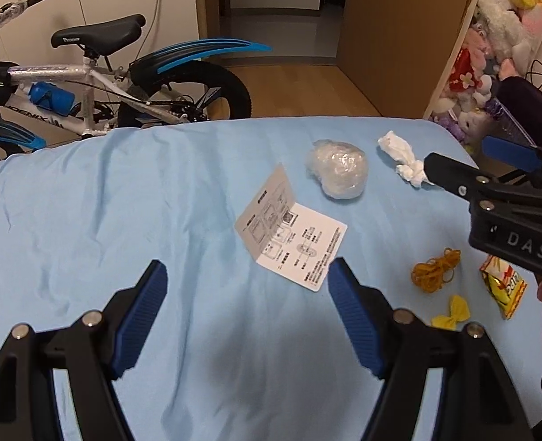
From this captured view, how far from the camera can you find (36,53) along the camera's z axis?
56.4 centimetres

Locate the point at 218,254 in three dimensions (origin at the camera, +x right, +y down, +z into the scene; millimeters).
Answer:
(-53, 35, 272)

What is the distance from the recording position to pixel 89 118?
25.18 inches

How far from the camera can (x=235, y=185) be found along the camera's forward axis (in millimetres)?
319

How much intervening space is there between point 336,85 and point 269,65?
42.6cm

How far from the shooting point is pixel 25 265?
233 millimetres

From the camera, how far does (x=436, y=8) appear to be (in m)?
0.604

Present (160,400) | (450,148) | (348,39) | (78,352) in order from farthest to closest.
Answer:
1. (348,39)
2. (450,148)
3. (160,400)
4. (78,352)

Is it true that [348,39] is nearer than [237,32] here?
Yes

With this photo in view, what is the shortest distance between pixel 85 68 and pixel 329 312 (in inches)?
29.21

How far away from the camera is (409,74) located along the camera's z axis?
901mm

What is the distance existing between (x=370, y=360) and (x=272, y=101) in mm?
1310

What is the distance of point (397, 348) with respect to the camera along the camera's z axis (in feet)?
0.234

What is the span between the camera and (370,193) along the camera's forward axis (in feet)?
1.069

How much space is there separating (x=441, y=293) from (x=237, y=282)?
0.230 metres

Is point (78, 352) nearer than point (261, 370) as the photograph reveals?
Yes

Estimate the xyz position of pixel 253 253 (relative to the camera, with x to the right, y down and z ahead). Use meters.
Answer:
(-0.017, 0.033, 0.267)

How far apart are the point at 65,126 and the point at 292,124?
2.273 ft

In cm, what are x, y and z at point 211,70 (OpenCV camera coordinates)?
(-15.9, -40.9, 65.3)

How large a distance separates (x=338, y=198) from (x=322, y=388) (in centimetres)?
21.0

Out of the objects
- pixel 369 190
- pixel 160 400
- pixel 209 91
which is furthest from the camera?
pixel 209 91

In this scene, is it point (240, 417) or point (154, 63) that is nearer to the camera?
point (240, 417)

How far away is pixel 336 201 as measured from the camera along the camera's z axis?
12.48 inches
